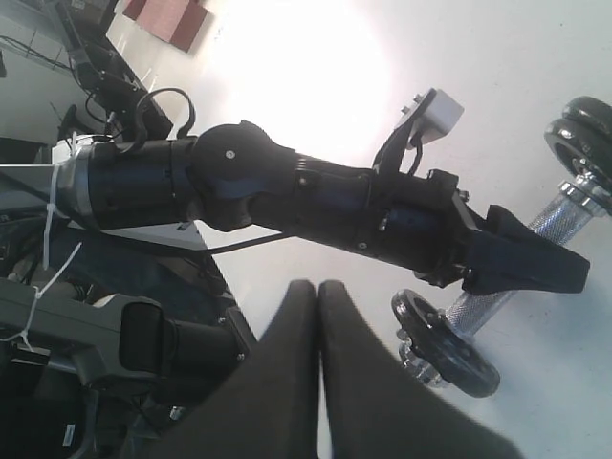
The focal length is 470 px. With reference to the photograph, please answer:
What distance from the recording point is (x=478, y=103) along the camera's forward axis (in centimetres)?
46.3

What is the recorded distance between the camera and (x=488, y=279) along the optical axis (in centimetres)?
27.5

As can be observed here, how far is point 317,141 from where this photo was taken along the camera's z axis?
0.640m

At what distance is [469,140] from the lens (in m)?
0.455

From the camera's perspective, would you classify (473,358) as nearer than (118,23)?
Yes

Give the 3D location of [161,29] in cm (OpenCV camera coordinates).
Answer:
(-42.6, -52.9, 141.2)

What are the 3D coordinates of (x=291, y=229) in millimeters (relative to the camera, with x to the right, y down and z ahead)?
(-9, 15, 306)

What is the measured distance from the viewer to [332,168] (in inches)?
11.75

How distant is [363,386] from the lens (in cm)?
7.4

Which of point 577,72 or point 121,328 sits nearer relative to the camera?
point 577,72

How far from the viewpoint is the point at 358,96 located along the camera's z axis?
61.1 centimetres

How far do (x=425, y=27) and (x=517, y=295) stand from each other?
1.136 ft

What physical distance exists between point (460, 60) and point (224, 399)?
0.501 meters

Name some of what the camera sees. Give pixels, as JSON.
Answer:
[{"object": "bar", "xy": [563, 216]}]

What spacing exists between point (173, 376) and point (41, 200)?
31.9 cm

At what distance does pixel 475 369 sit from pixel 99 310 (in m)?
0.373

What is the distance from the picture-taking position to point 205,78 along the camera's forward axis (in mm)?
1058

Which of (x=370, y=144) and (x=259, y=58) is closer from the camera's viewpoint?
(x=370, y=144)
